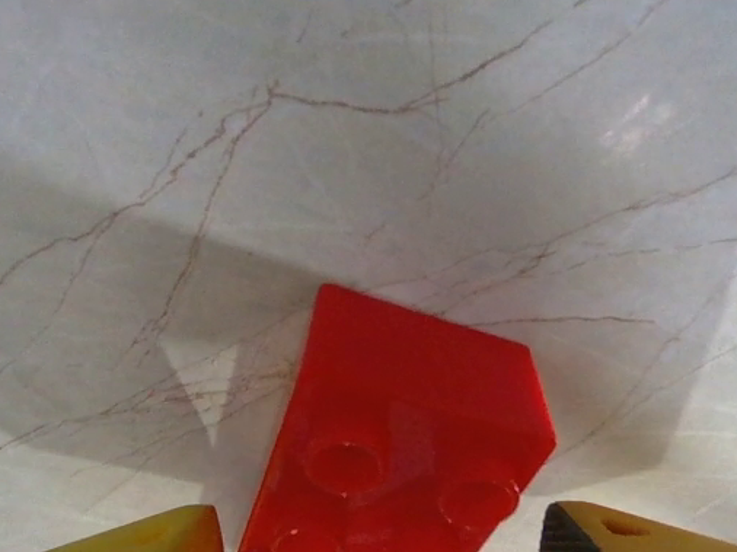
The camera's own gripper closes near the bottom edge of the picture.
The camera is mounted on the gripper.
How much should the claw move across and up or down to aim at the red brick @ x=402, y=469?

That's 0.2cm right and 2.7cm up.

